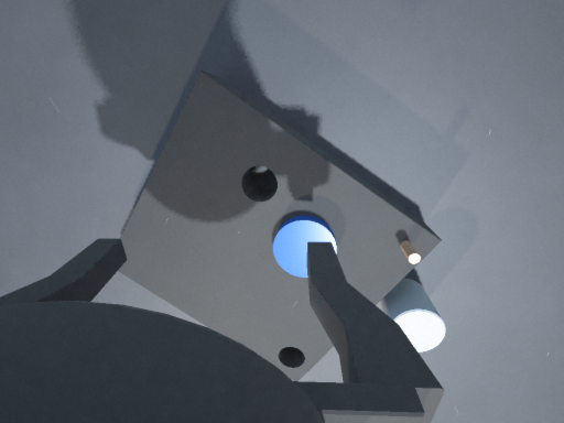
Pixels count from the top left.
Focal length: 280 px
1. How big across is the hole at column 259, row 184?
approximately 2 centimeters
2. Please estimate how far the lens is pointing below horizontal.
approximately 70°
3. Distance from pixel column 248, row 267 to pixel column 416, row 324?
approximately 10 centimeters
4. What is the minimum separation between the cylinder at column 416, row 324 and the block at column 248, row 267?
approximately 1 centimeter
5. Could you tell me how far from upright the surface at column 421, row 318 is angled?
approximately 90°
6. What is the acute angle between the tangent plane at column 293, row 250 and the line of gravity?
approximately 90°
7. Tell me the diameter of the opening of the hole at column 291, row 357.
approximately 2 centimeters
